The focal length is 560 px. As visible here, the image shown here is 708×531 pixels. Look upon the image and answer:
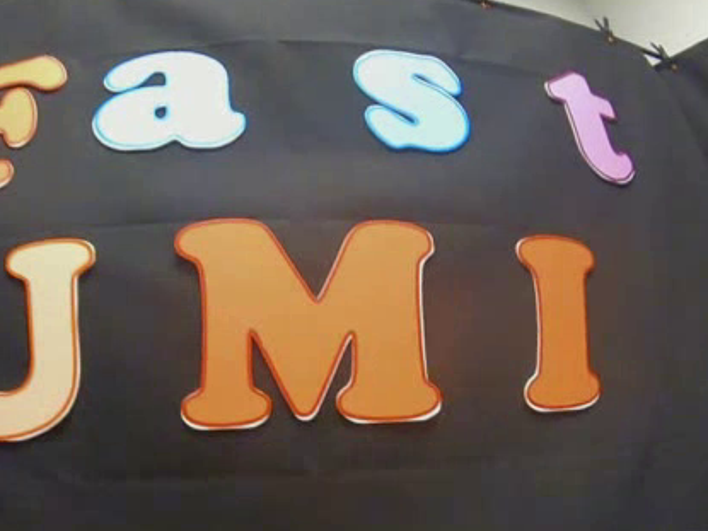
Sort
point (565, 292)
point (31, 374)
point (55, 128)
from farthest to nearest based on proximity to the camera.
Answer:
1. point (565, 292)
2. point (55, 128)
3. point (31, 374)

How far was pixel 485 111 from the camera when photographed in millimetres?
952

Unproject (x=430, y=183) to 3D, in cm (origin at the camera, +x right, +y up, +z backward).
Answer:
(12.8, 15.0, -86.8)

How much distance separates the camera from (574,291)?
88.6cm

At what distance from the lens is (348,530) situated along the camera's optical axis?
2.217 feet

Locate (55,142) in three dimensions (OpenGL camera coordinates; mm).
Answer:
(-446, 250, -770)

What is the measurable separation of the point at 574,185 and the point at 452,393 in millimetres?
504

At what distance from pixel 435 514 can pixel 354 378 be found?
258 millimetres

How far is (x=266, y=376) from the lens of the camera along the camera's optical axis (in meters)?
0.71

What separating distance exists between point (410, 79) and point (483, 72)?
0.563ft

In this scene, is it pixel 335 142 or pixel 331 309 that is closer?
pixel 331 309

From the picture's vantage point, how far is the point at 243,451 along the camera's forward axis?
67.3cm

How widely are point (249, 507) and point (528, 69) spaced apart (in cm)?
105.1

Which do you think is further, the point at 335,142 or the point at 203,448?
the point at 335,142

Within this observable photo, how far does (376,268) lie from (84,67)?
0.62 meters

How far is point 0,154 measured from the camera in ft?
2.46

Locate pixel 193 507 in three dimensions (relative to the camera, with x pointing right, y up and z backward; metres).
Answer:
(-0.202, -0.364, -0.634)

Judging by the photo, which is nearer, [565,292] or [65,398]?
[65,398]

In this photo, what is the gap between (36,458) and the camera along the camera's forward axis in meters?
0.60

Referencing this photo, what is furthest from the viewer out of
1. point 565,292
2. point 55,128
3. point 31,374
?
point 565,292

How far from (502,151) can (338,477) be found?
0.67m

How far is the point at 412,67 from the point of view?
947mm

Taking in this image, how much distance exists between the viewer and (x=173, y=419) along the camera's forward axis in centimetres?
66.6
